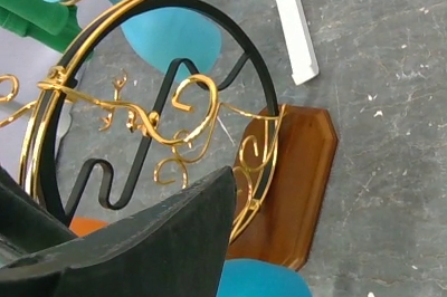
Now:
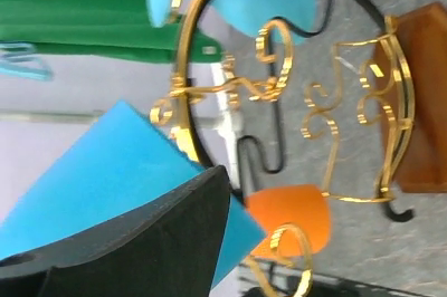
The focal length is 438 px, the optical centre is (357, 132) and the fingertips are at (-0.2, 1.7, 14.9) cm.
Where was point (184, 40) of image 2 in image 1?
[89, 41]
